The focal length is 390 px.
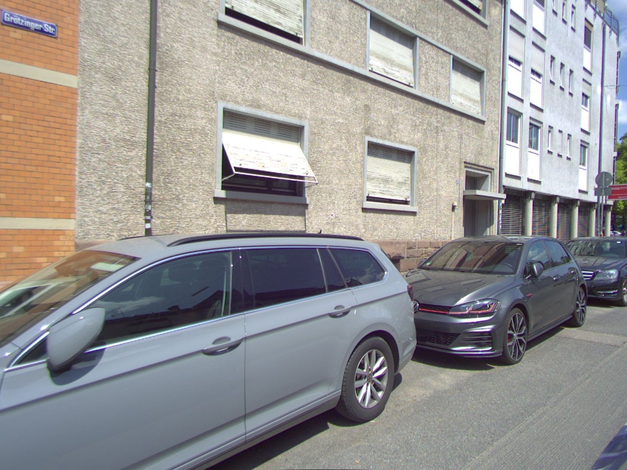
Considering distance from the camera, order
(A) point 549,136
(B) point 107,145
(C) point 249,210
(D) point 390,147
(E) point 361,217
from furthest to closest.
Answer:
(A) point 549,136 → (D) point 390,147 → (E) point 361,217 → (C) point 249,210 → (B) point 107,145

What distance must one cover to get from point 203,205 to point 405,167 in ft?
18.7

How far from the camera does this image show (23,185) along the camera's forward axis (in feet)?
17.4

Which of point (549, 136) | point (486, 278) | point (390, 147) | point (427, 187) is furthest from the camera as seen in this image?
point (549, 136)

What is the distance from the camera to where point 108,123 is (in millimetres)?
5859

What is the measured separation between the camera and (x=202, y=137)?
266 inches

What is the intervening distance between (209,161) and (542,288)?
548 cm

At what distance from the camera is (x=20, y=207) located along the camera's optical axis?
5.30 m

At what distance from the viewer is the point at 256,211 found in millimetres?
7438

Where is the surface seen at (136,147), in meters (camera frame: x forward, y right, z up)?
(6.14, -2.75, 1.31)

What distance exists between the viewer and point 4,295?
8.99 ft

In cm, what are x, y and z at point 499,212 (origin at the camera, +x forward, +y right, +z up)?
(1310, 638, 73)

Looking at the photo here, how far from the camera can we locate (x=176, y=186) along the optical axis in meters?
6.53

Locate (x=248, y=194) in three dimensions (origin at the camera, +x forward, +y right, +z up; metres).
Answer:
(7.25, -1.20, 0.73)

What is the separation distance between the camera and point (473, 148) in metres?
12.0

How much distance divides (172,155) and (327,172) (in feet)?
10.8

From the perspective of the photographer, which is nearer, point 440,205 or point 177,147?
point 177,147

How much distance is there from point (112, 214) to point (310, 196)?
147 inches

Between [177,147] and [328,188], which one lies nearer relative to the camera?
[177,147]

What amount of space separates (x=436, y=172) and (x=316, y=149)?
4293 mm

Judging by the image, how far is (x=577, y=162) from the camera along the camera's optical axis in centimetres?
1718

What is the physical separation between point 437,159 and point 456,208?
1.64 m

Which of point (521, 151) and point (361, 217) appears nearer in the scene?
point (361, 217)
